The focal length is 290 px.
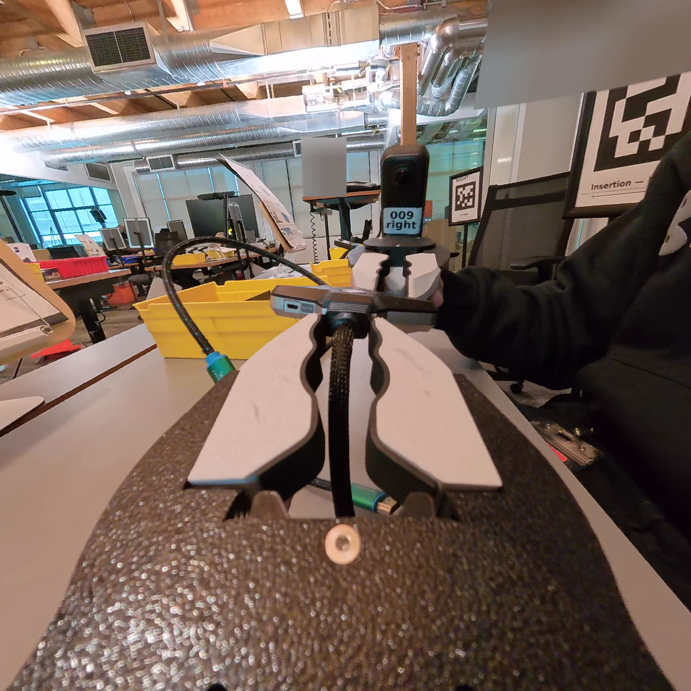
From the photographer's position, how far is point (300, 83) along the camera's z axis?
187.02 inches

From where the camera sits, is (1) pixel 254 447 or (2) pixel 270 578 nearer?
(2) pixel 270 578

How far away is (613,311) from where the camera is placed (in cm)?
32.4

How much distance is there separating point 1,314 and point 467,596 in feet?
1.693

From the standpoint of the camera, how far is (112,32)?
277.9cm

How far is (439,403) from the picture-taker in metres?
0.082

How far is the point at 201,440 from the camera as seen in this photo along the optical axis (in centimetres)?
7.1

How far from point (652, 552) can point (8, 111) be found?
7.033 metres

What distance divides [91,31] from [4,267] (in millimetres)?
4281

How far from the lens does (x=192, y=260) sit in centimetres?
316.9

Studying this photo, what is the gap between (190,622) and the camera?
0.041 m

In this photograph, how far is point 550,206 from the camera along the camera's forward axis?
124.5 cm

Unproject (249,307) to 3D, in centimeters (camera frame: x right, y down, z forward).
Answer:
(-14.4, -5.7, 43.3)

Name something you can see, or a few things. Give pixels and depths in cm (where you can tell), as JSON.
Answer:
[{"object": "green plug", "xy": [218, 368]}, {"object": "black sleeve", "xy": [542, 317], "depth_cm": 36.3}, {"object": "grey tabletop", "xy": [93, 430], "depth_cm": 33.3}, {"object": "thick braided pigtail cable", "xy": [340, 392]}, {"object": "yellow plastic bin", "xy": [224, 321], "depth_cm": 45.7}, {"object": "dark grey HDMI switch", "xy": [307, 295], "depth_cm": 16.4}]

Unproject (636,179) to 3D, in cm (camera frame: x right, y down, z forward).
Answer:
(55.2, -31.5, 55.0)

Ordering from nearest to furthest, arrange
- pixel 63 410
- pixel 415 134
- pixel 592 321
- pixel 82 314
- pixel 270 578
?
pixel 270 578 < pixel 592 321 < pixel 63 410 < pixel 82 314 < pixel 415 134

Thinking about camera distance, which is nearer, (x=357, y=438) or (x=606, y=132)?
(x=357, y=438)

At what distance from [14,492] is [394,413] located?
366 millimetres
